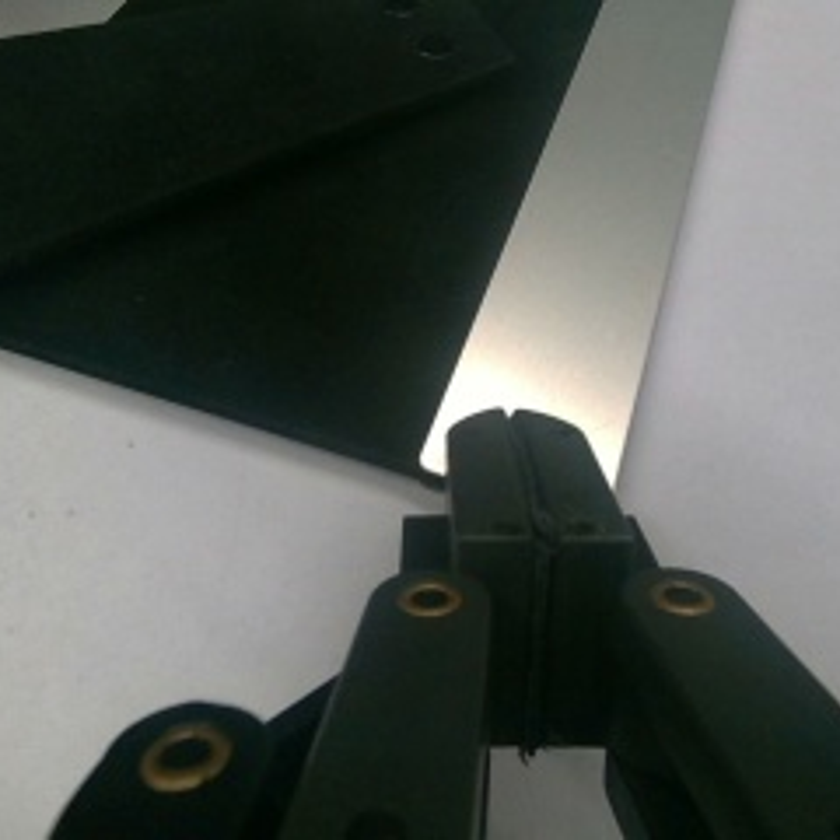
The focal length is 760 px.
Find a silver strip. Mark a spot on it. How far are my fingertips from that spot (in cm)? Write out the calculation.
Where the fingertips would meet: pixel (506, 478), depth ~ 11.2 cm
Silver strip: pixel (582, 295), depth ~ 13.4 cm
Forward = object depth - fingertip depth = 13.4 - 11.2 = 2.2 cm
Right of the fingertips ~ 1.5 cm
Down from the fingertips ~ -3.1 cm
Distance = sqrt(forward**2 + right**2 + down**2) = sqrt(2.2**2 + 1.5**2 + (-3.1)**2) = 4.1 cm
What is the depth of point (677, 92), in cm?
16.4
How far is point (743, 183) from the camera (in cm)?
15.1
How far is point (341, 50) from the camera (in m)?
0.154
